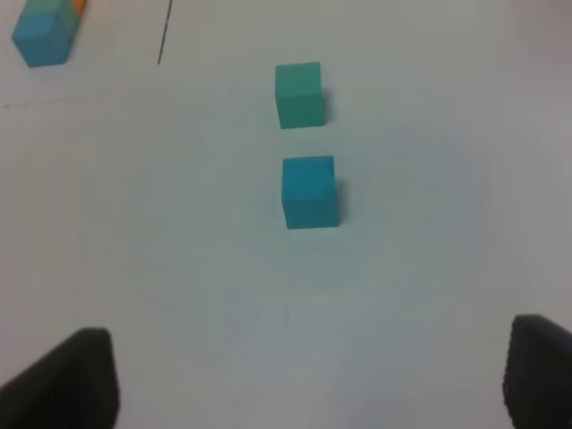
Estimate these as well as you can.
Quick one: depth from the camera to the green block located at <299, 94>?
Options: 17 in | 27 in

17 in

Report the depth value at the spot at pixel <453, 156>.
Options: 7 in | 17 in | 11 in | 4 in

17 in

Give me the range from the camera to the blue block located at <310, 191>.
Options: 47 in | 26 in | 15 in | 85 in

15 in

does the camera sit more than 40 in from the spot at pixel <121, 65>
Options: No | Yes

No

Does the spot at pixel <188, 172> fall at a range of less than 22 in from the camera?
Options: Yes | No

Yes

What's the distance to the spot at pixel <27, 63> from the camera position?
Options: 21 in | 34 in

21 in

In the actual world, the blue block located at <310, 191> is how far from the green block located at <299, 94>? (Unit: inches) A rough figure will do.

4 in.

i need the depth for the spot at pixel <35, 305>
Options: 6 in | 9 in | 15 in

15 in

